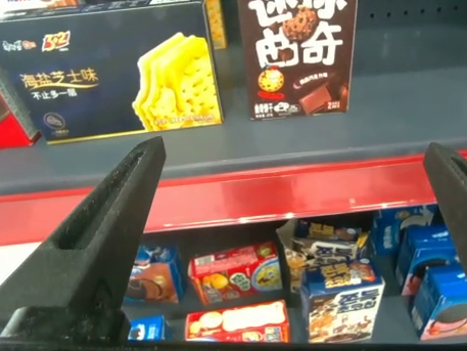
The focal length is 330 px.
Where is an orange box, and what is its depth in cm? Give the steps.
Location: (254, 323)
Endpoints: (186, 321), (287, 321)
Size in pixels = 287 - 186 = 101 px
True size ≈ 15.2 cm
Depth = focal length · true size / size in pixels = 330 · 15.2 / 101 = 49.7 cm
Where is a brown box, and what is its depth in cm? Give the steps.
Location: (298, 14)
Endpoints: (244, 51), (353, 51)
Size in pixels = 353 - 244 = 109 px
True size ≈ 8.7 cm
Depth = focal length · true size / size in pixels = 330 · 8.7 / 109 = 26.3 cm
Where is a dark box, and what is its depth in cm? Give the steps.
Location: (111, 75)
Endpoints: (13, 80), (211, 57)
Size in pixels = √((211 - 13)² + (80 - 57)²) = 199 px
True size ≈ 16.0 cm
Depth = focal length · true size / size in pixels = 330 · 16.0 / 199 = 26.5 cm
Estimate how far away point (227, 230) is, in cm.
62.7
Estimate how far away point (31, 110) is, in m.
0.280
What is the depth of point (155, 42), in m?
0.252
